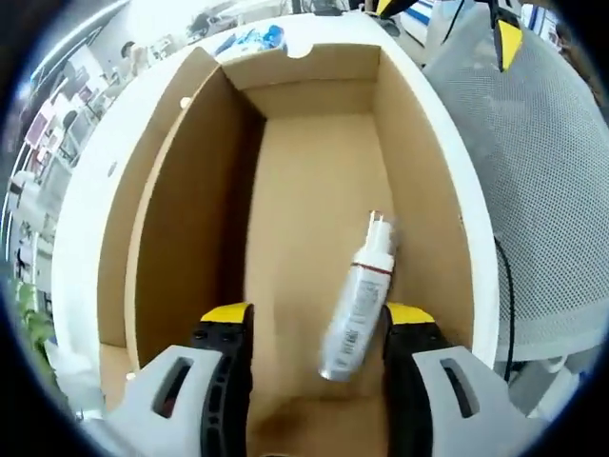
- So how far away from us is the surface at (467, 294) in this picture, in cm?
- Depth: 6.1 cm.
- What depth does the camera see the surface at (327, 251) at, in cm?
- Estimated at 15.2 cm.
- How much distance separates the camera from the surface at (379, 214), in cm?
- Roughly 15.2 cm.
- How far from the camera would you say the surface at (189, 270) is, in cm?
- Looks like 11.2 cm.
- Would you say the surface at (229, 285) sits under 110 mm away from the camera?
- No
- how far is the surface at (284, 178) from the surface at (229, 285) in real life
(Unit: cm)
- I'd say 10.4 cm.
